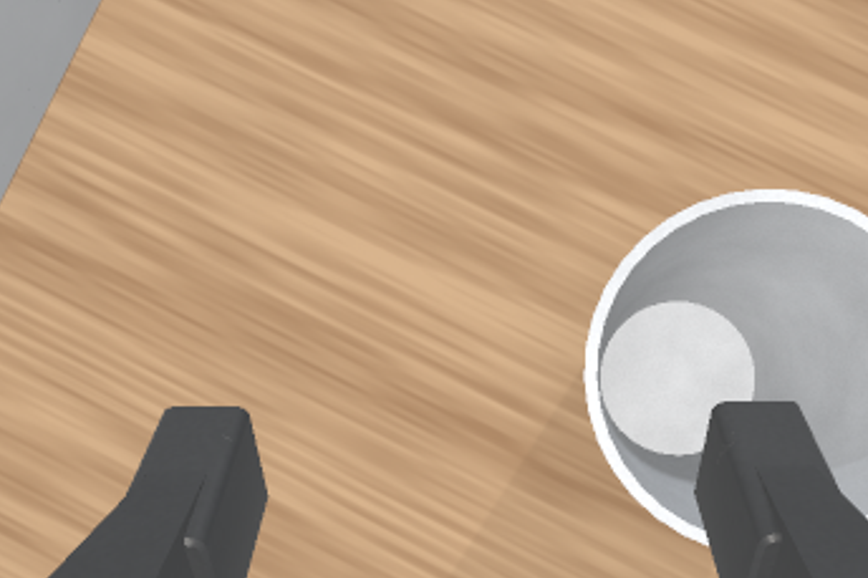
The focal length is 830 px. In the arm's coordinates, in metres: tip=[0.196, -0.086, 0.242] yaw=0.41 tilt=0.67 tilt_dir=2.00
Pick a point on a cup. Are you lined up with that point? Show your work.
Cup: at (770, 336)
Going straight down, the gripper lands at: (491, 410)
Error right in the picture ~ 0.093 m
Error up in the picture ~ 0.024 m
Picture right, in the arm's axes = (cos(yaw), sin(yaw)) = (cos(0.41), sin(0.41)) = (0.917, 0.399)
Picture up, in the arm's axes = (-sin(yaw), cos(yaw)) = (-0.399, 0.917)
Move = error right * picture right + error up * picture up = 0.093 * (0.917, 0.399) + 0.024 * (-0.399, 0.917) = (0.076, 0.059) m
Goal = tip + move = (0.196, -0.086) + (0.076, 0.059) = (0.272, -0.027) m
Distance to move = sqrt(0.076**2 + 0.059**2) = 0.096 m
Lined up (within 0.02 m)? 0.096 >= 0.02, so no
